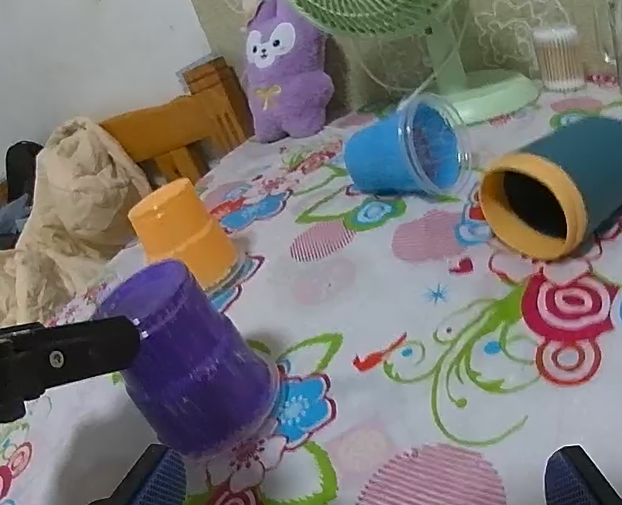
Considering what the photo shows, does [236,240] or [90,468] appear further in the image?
[236,240]

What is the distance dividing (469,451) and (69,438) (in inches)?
9.93

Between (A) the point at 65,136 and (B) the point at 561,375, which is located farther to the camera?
(A) the point at 65,136

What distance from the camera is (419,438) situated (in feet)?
0.590

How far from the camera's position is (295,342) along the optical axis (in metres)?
0.267

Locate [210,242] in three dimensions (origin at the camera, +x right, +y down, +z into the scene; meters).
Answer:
(-0.073, -0.008, 0.342)

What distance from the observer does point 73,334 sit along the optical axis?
13.9 cm

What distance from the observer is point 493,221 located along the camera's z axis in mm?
270

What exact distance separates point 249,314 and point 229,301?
0.099ft

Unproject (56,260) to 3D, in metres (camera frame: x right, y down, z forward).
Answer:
(-0.460, 0.001, 0.776)

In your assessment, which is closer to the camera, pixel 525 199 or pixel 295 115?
pixel 525 199

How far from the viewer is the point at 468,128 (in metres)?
0.461

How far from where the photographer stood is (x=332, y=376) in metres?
0.231

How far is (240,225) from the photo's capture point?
452 millimetres

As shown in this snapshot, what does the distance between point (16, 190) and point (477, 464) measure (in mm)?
1265

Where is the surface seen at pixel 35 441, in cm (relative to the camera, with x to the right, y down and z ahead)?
(-20.5, 12.7, 28.4)

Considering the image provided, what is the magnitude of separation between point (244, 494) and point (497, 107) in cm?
44.9

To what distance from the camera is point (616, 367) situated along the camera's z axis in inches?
6.55

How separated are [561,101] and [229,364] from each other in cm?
44.9

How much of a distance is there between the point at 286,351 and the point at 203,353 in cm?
7.3

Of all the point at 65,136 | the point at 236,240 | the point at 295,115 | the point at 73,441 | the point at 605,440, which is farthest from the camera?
the point at 65,136

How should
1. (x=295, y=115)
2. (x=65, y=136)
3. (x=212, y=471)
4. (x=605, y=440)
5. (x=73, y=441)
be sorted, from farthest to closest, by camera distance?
(x=65, y=136) > (x=295, y=115) > (x=73, y=441) > (x=212, y=471) > (x=605, y=440)

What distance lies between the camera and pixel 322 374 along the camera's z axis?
9.26 inches
